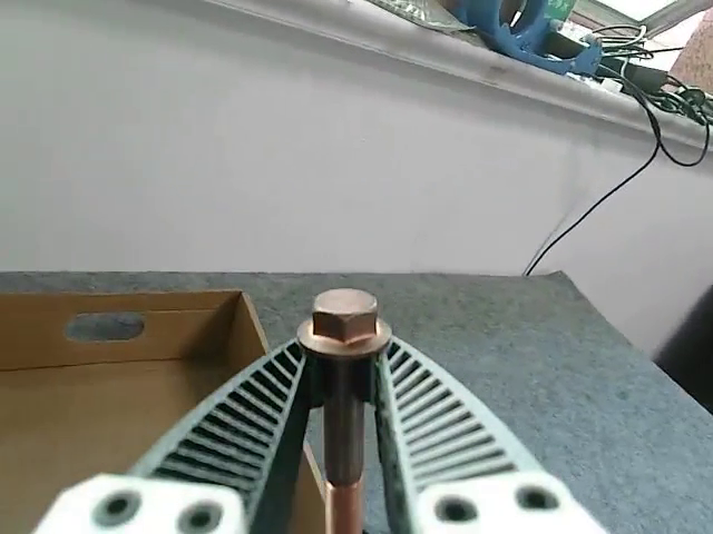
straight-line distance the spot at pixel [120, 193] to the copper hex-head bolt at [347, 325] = 344 millimetres
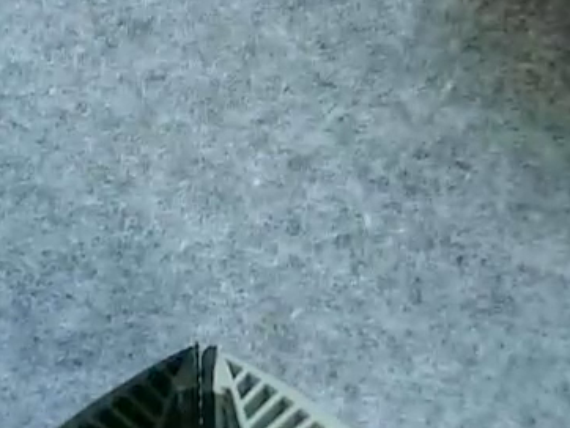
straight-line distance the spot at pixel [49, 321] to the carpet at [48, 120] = 42 millimetres
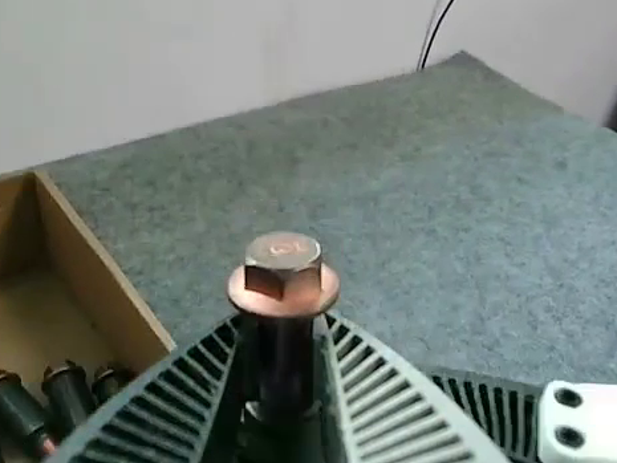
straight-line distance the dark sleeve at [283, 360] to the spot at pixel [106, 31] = 373 millimetres
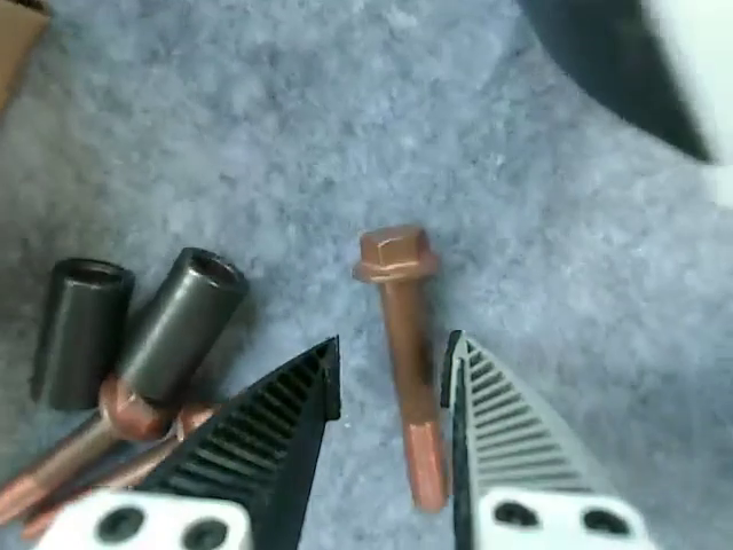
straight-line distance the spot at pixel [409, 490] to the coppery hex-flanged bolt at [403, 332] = 46 millimetres
